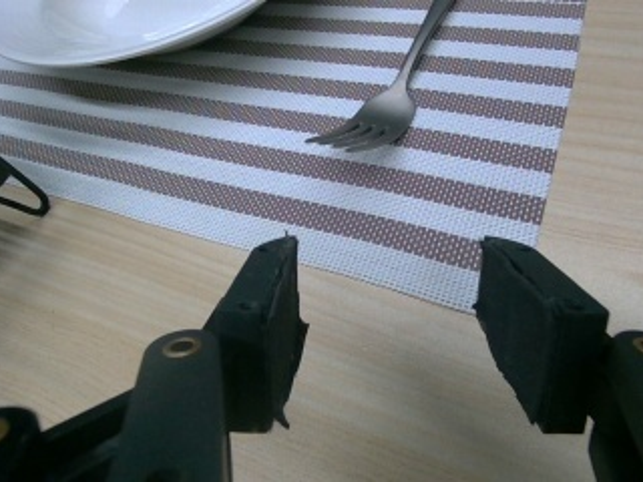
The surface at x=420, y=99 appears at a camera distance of 0.18 m.
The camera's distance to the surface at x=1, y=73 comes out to 0.28 m.
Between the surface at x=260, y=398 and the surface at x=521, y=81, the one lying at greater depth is the surface at x=521, y=81.
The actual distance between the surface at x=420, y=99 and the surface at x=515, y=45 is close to 0.05 m.
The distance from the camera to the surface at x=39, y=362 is 0.16 m.
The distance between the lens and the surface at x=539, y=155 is 0.16 m.
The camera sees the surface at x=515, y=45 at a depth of 0.19 m.
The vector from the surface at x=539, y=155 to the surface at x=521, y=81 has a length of 0.04 m.
